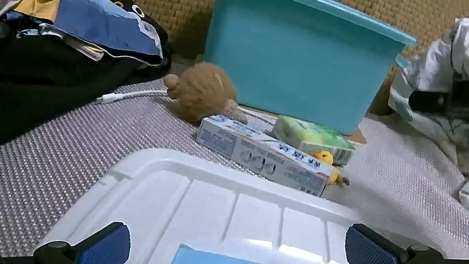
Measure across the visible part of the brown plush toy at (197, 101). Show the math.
True size ≈ 6.7 cm
Edge pixels: (173, 110), (234, 88)
Size in pixels = √((234 − 173)² + (110 − 88)²) = 65 px
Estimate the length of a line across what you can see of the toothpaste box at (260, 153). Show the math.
True size ≈ 12.1 cm
Edge pixels: (201, 124), (325, 185)
Size in pixels = √((325 − 201)² + (185 − 124)²) = 138 px
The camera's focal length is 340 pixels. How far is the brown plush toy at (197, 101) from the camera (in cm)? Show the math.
Depth = focal length × true size ÷ size in pixels = 340 × 6.7 ÷ 65 = 35.0 cm
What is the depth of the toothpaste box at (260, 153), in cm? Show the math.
Depth = focal length × true size ÷ size in pixels = 340 × 12.1 ÷ 138 = 29.8 cm
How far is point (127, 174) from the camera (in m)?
0.207
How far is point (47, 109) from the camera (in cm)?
25.6
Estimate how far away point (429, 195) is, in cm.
34.0
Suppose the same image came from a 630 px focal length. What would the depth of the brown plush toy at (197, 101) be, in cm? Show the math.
Depth = focal length × true size ÷ size in pixels = 630 × 6.7 ÷ 65 = 64.9 cm
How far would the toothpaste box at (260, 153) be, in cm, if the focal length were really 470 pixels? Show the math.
Depth = focal length × true size ÷ size in pixels = 470 × 12.1 ÷ 138 = 41.2 cm
